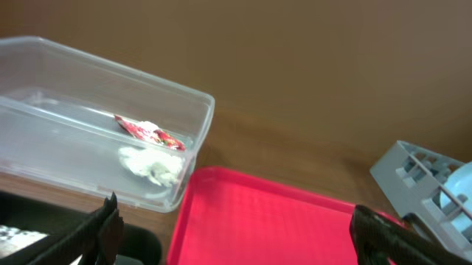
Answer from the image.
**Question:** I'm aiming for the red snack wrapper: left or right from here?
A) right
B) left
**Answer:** B) left

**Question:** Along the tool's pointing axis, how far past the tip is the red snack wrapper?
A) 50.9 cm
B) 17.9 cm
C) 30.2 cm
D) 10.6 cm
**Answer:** C) 30.2 cm

